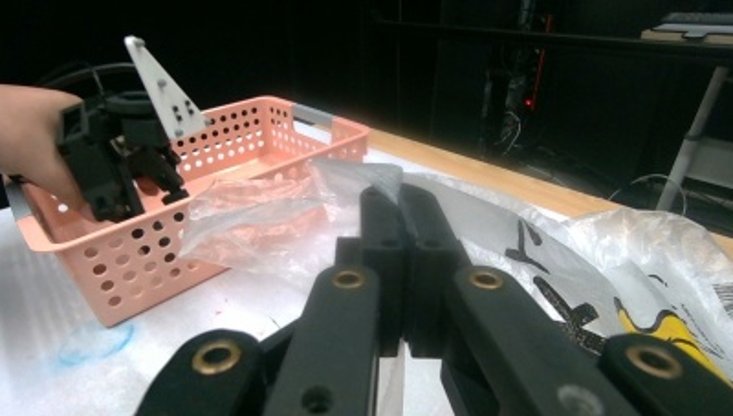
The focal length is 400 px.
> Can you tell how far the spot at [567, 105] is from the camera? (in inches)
72.8 inches
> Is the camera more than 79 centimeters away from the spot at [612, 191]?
yes
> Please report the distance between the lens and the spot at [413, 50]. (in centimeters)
153.4 centimeters
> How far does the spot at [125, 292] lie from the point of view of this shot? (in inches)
11.5 inches
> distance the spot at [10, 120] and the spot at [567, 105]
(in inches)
79.4 inches
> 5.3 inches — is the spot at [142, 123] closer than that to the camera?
no
